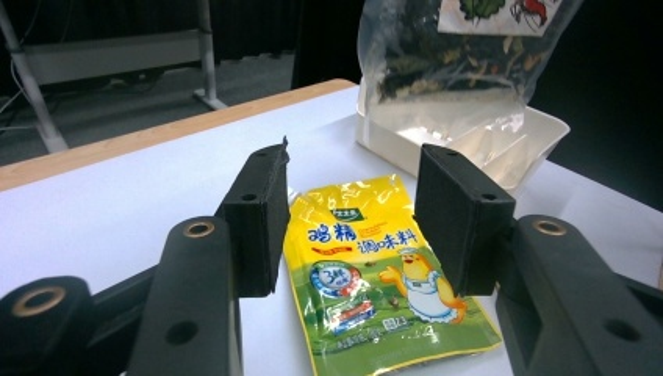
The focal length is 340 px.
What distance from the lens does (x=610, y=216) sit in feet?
1.406

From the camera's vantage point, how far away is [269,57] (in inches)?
104.10

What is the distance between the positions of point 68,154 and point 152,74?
187.2 cm

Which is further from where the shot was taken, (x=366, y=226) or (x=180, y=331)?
(x=366, y=226)

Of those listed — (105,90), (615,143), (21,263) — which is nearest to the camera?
(21,263)

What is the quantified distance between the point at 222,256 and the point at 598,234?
47.6cm

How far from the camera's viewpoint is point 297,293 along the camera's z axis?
26.5 centimetres

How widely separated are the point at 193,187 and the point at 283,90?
1.951m

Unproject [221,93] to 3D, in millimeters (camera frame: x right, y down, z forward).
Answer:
(-663, -571, 2038)

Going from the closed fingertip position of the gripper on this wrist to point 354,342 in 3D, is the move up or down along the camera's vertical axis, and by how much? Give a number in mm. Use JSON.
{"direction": "down", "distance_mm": 110}

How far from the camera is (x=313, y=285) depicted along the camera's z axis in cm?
26.6

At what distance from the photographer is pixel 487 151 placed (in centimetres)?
47.4

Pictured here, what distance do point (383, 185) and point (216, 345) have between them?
34.7 centimetres

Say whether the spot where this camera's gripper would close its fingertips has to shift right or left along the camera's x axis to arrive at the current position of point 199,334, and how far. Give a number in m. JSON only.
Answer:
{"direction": "left", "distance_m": 0.024}

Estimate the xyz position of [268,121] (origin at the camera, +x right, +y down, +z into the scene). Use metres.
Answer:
(-0.094, -0.099, 0.502)

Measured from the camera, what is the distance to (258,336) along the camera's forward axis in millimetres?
246

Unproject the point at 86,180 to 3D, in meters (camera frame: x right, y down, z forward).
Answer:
(-0.253, -0.008, 0.349)

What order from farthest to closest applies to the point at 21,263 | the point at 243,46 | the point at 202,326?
the point at 243,46, the point at 21,263, the point at 202,326

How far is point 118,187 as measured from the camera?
0.347m

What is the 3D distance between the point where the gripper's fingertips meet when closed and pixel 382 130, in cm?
33.7

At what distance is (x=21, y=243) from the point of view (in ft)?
0.916

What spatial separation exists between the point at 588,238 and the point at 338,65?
124.8 cm

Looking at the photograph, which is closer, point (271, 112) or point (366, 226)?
point (366, 226)

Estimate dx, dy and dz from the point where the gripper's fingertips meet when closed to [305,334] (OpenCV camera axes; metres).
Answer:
(-0.023, 0.107, 0.131)

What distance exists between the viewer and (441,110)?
0.254 metres

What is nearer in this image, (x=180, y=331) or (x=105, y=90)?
(x=180, y=331)

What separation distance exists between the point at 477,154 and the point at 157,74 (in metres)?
2.103
